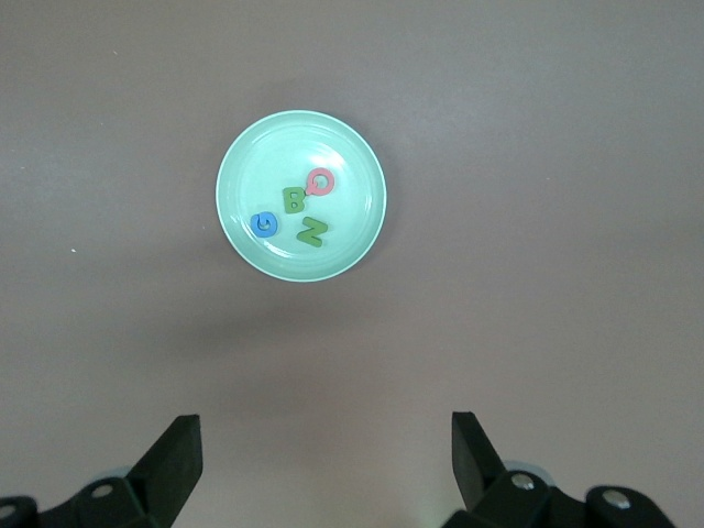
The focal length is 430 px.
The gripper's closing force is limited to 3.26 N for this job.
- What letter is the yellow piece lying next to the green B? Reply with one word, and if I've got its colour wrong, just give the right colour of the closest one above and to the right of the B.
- Pink
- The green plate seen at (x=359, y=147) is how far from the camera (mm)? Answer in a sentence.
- The depth of the green plate seen at (x=359, y=147) is 487 millimeters.
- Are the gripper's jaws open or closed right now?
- Wide open
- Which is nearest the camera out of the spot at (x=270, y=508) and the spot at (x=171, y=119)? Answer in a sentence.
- Of the spot at (x=270, y=508) and the spot at (x=171, y=119), the lower depth value goes to the spot at (x=171, y=119).
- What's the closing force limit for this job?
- 3.26 N
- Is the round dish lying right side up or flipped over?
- It is lying right side up.
